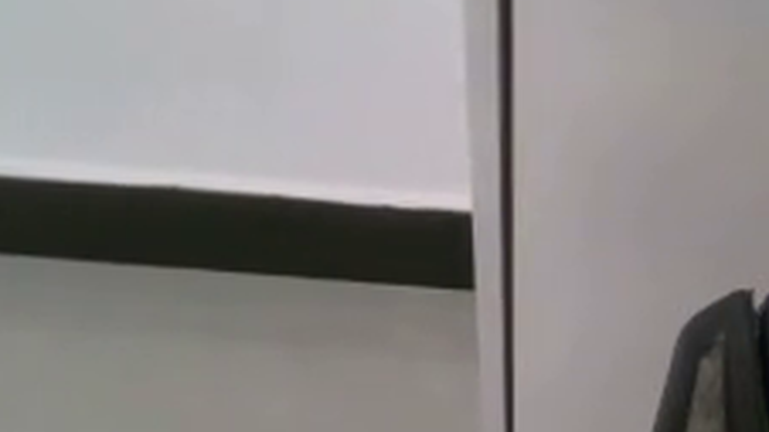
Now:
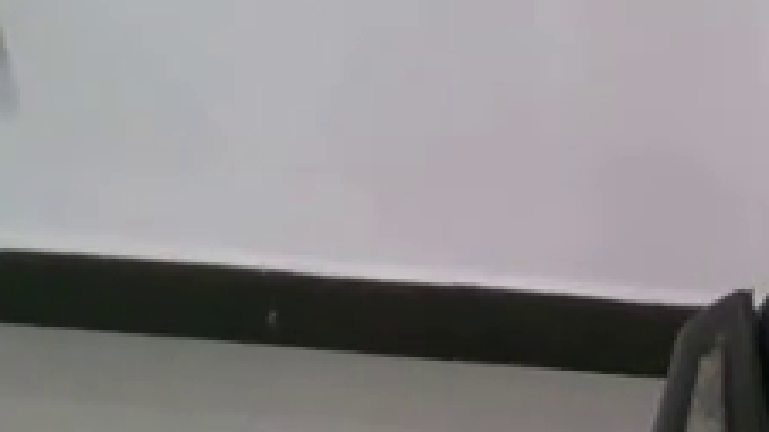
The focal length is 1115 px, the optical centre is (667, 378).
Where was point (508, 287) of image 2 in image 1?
[203, 185]
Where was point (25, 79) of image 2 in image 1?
out of view
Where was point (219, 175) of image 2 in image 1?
out of view
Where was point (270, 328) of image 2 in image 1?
out of view
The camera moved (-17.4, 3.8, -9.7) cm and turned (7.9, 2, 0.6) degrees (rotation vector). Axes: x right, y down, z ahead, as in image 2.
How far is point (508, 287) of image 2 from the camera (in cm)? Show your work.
In image 1: (203, 185)
Lens distortion: small
Corrected for the turn = (203, 185) rotated by (-7.9, -2, -0.6) degrees = (162, 344)
Parallax in x = 162 - 508 = -346 px
Pixels from centre = 162 - 667 = -505 px
Depth = (focal length × move right - pixels from centre × move ahead) / parallax = (1115 × (-17.4) - (-505) × (-9.7)) / (-346) = (-19401 - 4898.5) / (-346) = -24299.5 / (-346) = 70.2 cm
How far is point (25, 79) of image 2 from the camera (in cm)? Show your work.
In image 1: out of view, so can't triangulate
Depth by eye ≈ 60.6 cm
